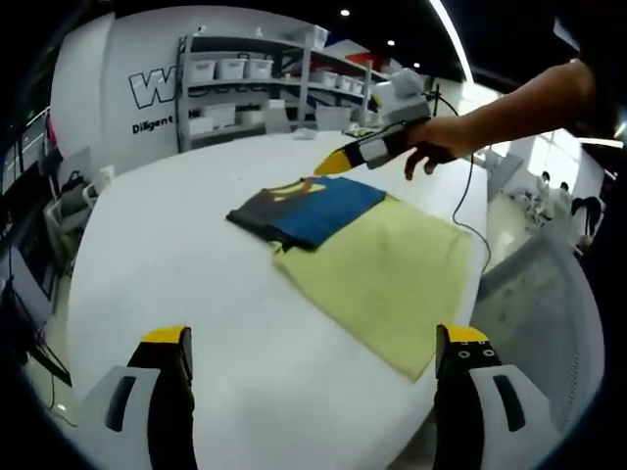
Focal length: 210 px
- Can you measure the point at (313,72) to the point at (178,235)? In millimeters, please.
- 3222 millimeters
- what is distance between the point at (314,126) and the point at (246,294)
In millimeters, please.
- 2902 millimeters
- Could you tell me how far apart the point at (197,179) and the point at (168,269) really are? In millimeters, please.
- 371 millimeters
